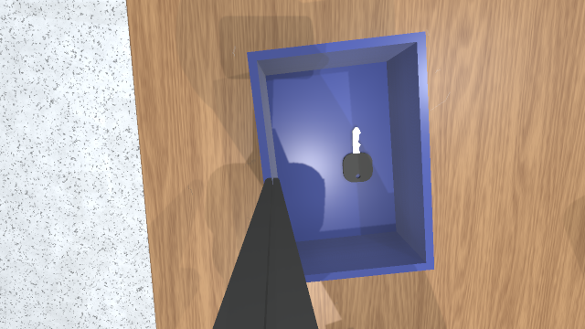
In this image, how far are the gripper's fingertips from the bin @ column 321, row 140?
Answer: approximately 11.6 centimeters
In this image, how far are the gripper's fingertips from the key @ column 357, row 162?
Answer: approximately 12.5 centimeters
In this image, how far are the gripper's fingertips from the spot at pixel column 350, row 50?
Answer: approximately 10.4 centimeters
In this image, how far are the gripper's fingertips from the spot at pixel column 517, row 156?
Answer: approximately 23.8 centimeters
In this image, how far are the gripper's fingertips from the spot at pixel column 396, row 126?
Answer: approximately 13.6 centimeters
